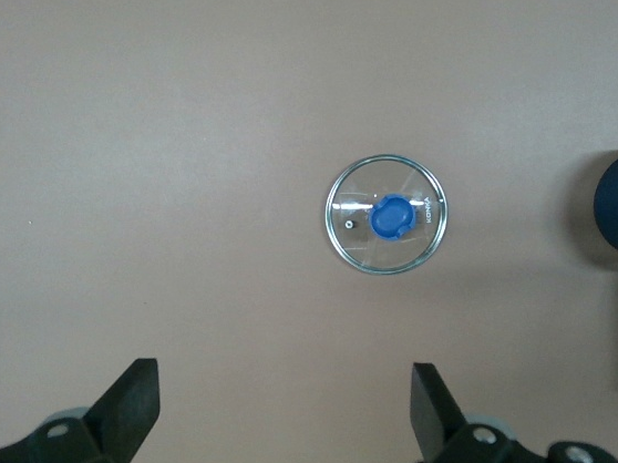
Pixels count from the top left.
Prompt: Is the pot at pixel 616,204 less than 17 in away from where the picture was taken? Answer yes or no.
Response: no

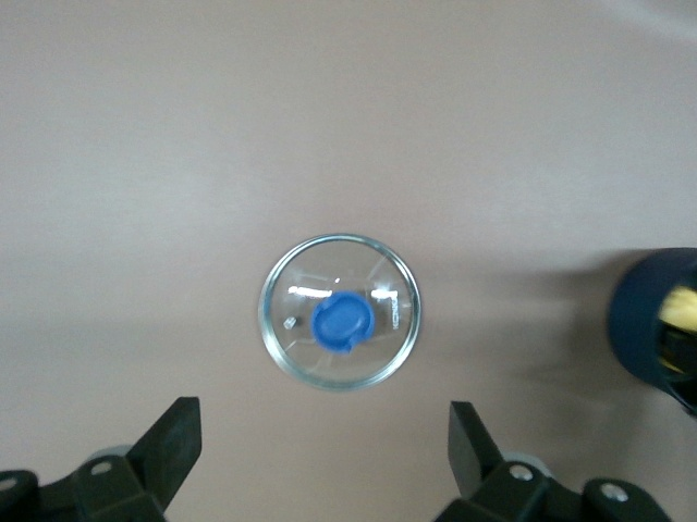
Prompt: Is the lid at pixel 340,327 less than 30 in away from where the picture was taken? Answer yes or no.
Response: yes

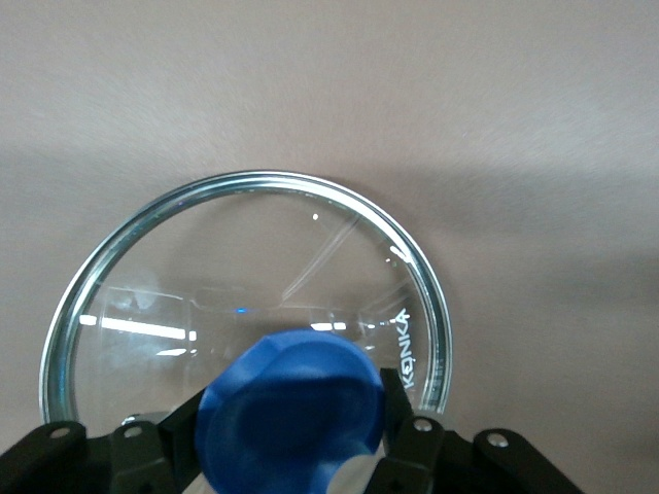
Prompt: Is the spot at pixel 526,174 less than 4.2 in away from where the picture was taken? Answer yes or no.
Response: no

